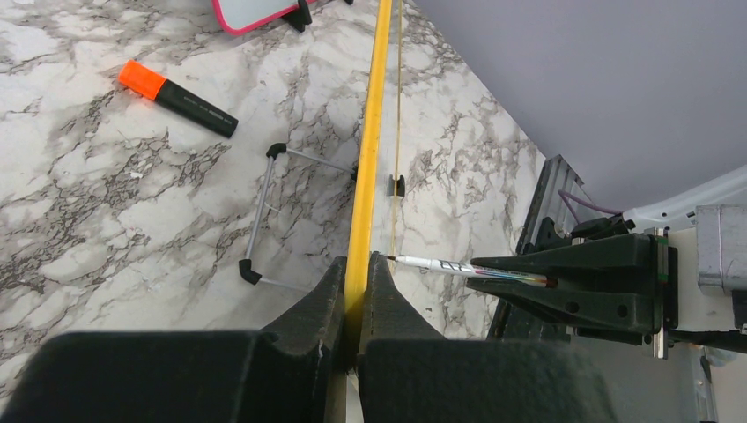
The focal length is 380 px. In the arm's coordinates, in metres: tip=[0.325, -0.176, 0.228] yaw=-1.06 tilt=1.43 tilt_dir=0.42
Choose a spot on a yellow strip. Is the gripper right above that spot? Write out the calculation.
Yellow strip: at (358, 250)
Where the gripper would land: (223, 354)
Offset right in the picture ≈ -0.017 m, ignoring height (the point only appears right of the landing spot because of the viewpoint)
Offset up in the picture ≈ -0.009 m, ignoring height (the point only appears above the landing spot because of the viewpoint)
Picture right, in the arm's axes = (cos(yaw), sin(yaw)) = (cos(-1.06), sin(-1.06)) = (0.489, -0.872)
Picture up, in the arm's axes = (-sin(yaw), cos(yaw)) = (0.872, 0.489)
Move = offset right × picture right + offset up × picture up = -0.017 × (0.489, -0.872) + (-0.009) × (0.872, 0.489) = (-0.016, 0.010) m
Goal = tip + move = (0.325, -0.176) + (-0.016, 0.010) = (0.309, -0.166) m
Length of the move = √((-0.016)² + 0.010²) = 0.019 m
Lined up (within 0.02 m)? 0.019 < 0.02, so yes
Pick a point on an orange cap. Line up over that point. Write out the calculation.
Orange cap: at (138, 77)
Where the gripper would land: (223, 354)
Offset right in the picture ≈ -0.124 m
Offset up in the picture ≈ 0.220 m
Picture right, in the arm's axes = (cos(yaw), sin(yaw)) = (cos(-1.06), sin(-1.06)) = (0.489, -0.872)
Picture up, in the arm's axes = (-sin(yaw), cos(yaw)) = (0.872, 0.489)
Move = offset right × picture right + offset up × picture up = -0.124 × (0.489, -0.872) + 0.220 × (0.872, 0.489) = (0.131, 0.216) m
Goal = tip + move = (0.325, -0.176) + (0.131, 0.216) = (0.456, 0.040) m
Length of the move = √(0.131² + 0.216²) = 0.253 m
Already lined up (within 0.02 m)? 0.253 ≥ 0.02, so no
